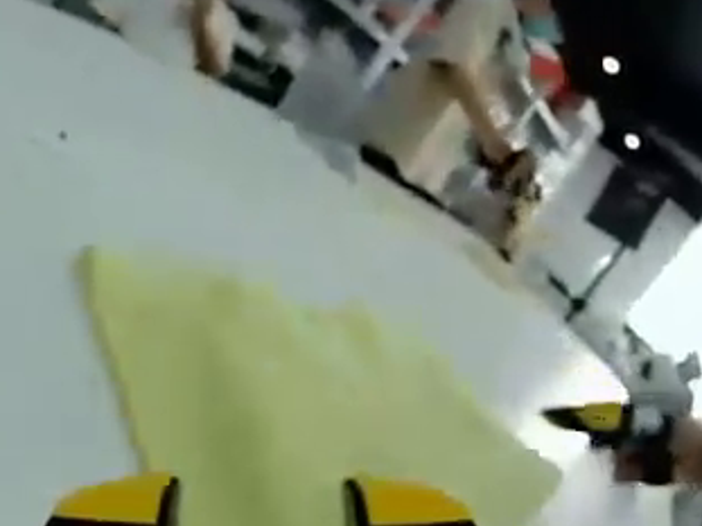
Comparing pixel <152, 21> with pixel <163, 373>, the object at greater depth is pixel <152, 21>.
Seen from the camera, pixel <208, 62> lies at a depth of 1.554 metres.
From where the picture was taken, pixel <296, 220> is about 0.514 metres away.
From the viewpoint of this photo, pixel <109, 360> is 0.183 metres away.
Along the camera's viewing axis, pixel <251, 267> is 0.349 metres out.
